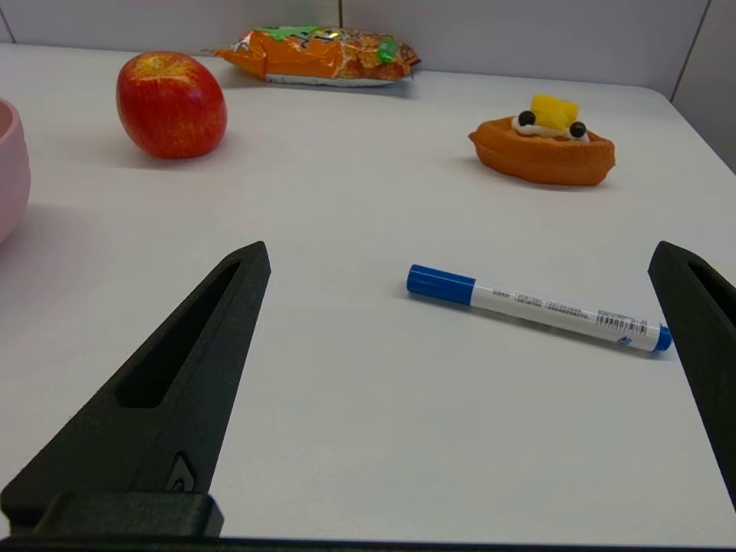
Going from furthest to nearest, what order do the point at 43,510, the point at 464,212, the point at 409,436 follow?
the point at 464,212, the point at 409,436, the point at 43,510

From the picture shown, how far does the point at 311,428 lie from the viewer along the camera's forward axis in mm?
244

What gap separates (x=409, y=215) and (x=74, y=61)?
53.6cm

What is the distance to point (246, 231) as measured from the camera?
14.24 inches

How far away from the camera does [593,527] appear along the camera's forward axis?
0.20 m

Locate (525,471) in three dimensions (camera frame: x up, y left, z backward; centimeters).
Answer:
(-9.0, -7.3, -22.3)

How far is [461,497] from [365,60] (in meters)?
0.46

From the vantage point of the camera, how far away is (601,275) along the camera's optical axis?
318mm

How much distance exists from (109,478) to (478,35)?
0.62 metres

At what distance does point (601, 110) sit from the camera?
534 mm

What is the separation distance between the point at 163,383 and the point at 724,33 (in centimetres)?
67.0

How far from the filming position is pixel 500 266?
12.91 inches

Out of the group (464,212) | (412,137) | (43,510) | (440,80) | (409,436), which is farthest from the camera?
(440,80)

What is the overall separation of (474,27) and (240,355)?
58.3cm

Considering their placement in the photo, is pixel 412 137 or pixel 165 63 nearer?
pixel 165 63

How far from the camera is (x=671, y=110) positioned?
53.8cm

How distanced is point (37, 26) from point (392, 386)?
2.379 ft

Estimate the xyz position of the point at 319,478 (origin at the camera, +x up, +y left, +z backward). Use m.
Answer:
(-0.091, 0.021, -0.225)

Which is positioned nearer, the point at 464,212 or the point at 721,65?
the point at 464,212

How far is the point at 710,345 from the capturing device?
9.4cm

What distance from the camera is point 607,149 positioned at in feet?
1.26

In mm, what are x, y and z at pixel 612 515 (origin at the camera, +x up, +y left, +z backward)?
(-105, -107, -207)

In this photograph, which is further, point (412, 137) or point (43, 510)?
point (412, 137)
